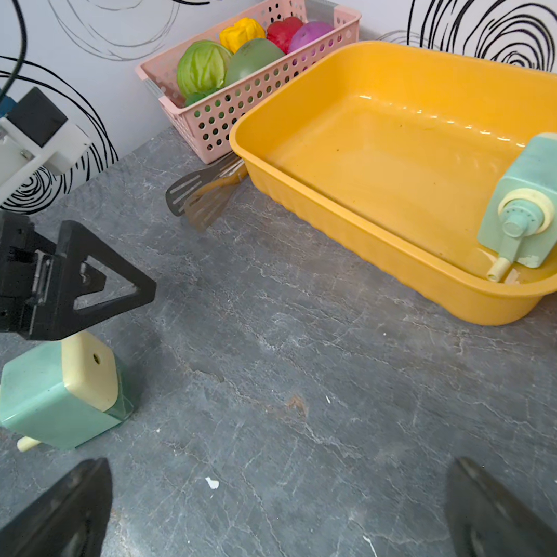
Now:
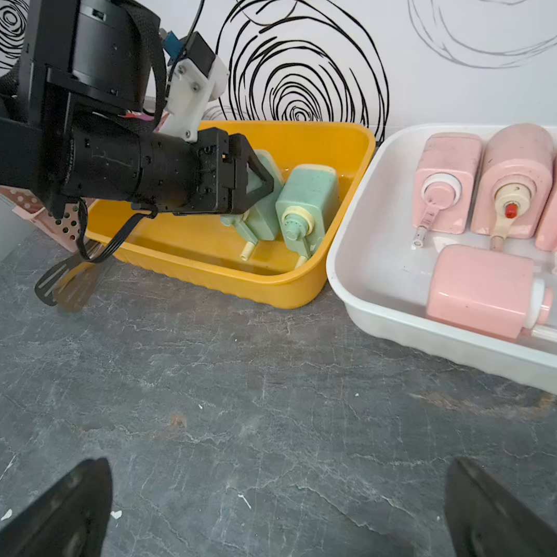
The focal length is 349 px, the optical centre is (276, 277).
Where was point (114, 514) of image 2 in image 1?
[210, 483]
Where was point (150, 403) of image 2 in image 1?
[268, 370]
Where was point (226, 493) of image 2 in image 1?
[348, 527]
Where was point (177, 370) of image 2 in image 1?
[305, 342]
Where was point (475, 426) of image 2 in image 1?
out of view
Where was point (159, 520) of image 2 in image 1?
[260, 516]
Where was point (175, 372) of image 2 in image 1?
[302, 344]
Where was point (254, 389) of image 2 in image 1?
[402, 408]
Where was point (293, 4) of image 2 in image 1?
out of view
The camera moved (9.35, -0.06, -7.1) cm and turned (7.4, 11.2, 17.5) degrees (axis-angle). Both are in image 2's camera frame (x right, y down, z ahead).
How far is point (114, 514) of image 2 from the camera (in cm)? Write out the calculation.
Match in image 1: (210, 483)
Lens distortion: small, but non-square pixels can throw off triangulation
Depth ≈ 30.1 cm
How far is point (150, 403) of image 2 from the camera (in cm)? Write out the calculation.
Match in image 1: (268, 370)
Lens distortion: small, but non-square pixels can throw off triangulation
Depth ≈ 35.8 cm
